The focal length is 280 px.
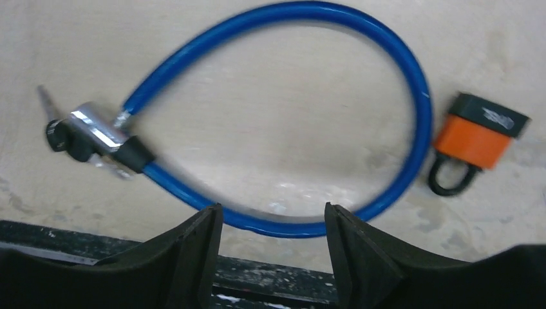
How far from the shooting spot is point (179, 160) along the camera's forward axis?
224 mm

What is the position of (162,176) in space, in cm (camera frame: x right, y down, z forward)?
(-8.8, 1.4, 21.3)

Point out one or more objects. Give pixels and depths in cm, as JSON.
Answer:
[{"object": "orange padlock", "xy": [478, 138], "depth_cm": 18.5}]

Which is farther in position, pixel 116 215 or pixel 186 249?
pixel 116 215

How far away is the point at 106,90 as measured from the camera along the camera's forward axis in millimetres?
214

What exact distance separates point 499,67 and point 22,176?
0.38 metres

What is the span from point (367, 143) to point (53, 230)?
281 mm

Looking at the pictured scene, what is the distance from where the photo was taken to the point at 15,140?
228 millimetres

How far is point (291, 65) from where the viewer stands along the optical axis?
7.98 inches

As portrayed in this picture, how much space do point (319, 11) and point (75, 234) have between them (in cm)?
27.2

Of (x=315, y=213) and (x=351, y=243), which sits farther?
(x=315, y=213)

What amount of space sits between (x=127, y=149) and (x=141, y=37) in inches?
3.27

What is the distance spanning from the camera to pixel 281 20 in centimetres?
19.2

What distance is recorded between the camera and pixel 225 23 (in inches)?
7.47

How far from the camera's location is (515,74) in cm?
19.5

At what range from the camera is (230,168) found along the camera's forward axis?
223 mm

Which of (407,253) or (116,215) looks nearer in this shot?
(407,253)

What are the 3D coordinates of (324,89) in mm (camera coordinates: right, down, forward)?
(34, -51, 205)
